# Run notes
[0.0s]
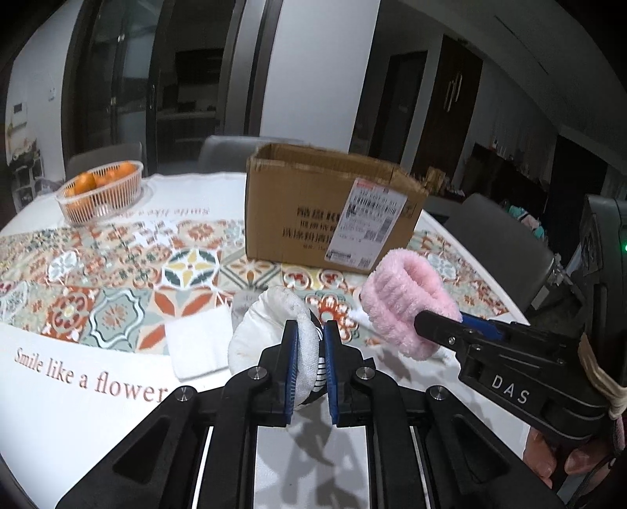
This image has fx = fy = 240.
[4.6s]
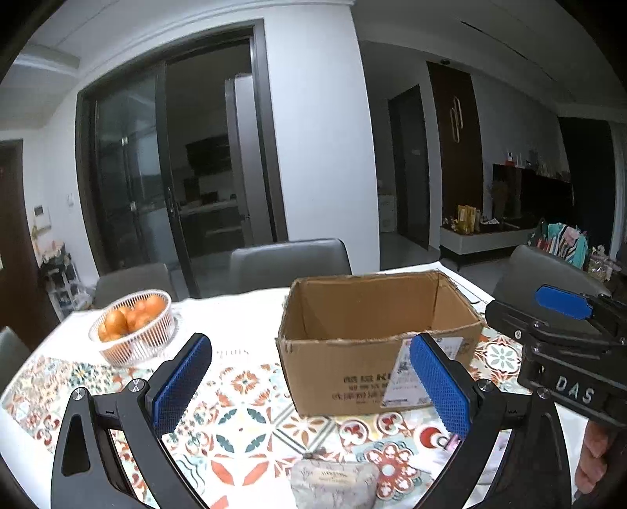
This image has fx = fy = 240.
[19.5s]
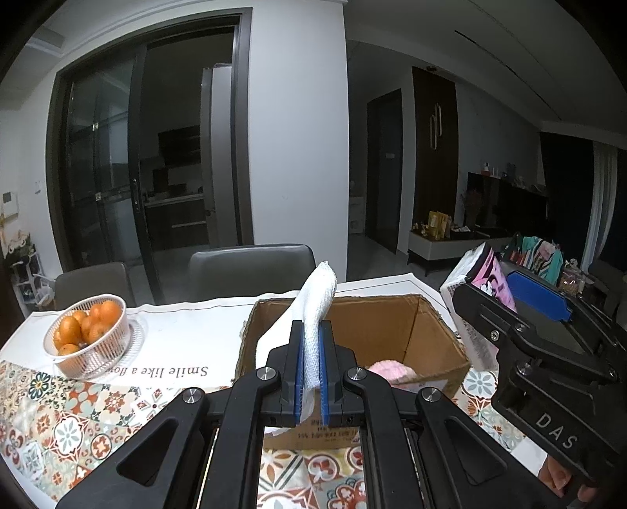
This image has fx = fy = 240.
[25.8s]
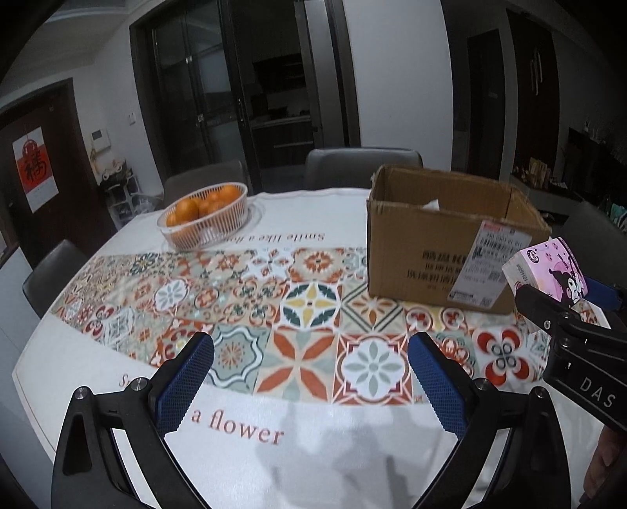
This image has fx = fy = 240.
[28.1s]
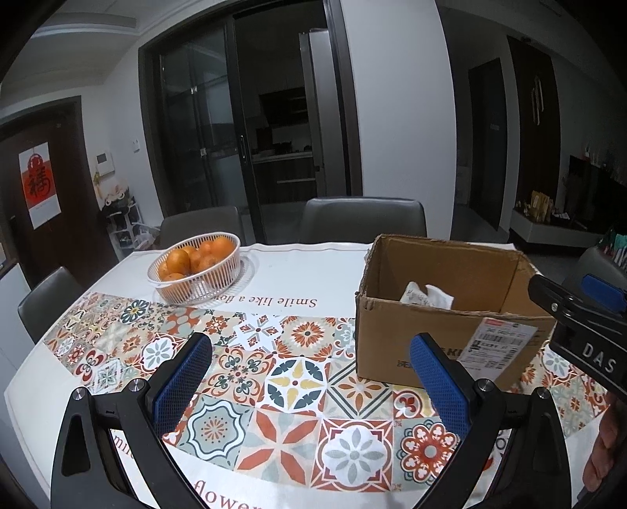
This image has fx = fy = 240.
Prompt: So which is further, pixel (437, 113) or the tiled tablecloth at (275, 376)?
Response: pixel (437, 113)

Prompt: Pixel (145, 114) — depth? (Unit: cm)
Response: 126

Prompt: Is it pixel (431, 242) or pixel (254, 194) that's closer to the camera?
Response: pixel (431, 242)

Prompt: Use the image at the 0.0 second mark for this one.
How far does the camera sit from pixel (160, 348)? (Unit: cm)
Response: 21

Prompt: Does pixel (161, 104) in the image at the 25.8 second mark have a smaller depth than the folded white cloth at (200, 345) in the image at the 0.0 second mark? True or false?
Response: False.

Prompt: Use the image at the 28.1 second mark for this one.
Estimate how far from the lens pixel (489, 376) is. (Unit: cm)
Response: 21

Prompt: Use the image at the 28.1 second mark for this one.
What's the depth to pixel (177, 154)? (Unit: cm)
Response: 154

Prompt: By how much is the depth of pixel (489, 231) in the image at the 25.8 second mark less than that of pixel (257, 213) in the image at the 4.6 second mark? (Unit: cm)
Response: 135

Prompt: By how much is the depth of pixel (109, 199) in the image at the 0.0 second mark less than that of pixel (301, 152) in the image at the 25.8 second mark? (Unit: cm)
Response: 273

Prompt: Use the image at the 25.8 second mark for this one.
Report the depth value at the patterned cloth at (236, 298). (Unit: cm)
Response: 38

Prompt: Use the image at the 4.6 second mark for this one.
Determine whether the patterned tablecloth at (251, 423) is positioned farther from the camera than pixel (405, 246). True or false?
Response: False.

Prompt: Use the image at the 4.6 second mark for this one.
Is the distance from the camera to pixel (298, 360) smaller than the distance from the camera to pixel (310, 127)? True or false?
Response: True.

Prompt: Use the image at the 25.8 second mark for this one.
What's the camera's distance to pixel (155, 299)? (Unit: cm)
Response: 40

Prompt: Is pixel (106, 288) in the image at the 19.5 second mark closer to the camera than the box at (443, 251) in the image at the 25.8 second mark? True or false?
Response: False.

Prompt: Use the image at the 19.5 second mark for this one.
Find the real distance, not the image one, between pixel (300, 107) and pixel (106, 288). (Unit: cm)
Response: 128

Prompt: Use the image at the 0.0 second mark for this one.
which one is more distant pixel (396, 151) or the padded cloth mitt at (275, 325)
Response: pixel (396, 151)

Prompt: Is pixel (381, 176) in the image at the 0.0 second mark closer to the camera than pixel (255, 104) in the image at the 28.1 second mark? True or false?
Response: True.

